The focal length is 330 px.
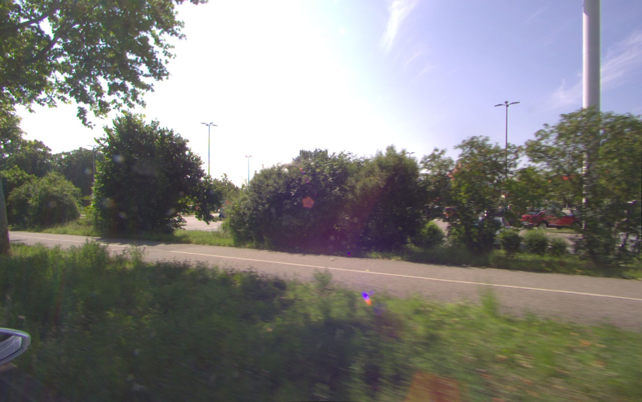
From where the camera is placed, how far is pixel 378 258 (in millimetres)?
9416

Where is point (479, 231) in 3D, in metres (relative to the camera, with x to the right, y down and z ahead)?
(4.69, 0.70, 9.71)

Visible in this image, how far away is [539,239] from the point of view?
12.4 meters

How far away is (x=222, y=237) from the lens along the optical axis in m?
14.1

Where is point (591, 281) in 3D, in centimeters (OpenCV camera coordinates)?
(531, 141, 647)

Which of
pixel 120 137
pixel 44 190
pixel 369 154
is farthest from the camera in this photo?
pixel 44 190

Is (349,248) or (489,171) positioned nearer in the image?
(489,171)

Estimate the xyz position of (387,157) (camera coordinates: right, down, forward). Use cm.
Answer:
(219, -157, 1093)

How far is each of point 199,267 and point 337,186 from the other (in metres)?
5.61

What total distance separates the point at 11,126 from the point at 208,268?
20913mm

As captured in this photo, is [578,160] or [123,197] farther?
[123,197]

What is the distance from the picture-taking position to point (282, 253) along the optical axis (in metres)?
10.5

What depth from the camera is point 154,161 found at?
1710 centimetres

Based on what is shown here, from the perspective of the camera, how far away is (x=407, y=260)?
899cm

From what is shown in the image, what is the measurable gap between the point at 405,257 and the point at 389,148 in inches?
138

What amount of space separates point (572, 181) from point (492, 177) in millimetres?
1889

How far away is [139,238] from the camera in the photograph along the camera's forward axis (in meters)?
15.9

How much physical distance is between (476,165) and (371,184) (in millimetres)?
2950

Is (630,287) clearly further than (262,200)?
No

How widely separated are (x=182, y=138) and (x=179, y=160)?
1.27 metres

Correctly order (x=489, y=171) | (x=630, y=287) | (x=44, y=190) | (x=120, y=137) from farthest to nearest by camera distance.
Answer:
(x=44, y=190) > (x=120, y=137) > (x=489, y=171) > (x=630, y=287)

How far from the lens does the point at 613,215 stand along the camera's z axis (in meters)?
7.73

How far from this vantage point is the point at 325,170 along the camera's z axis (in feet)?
43.4
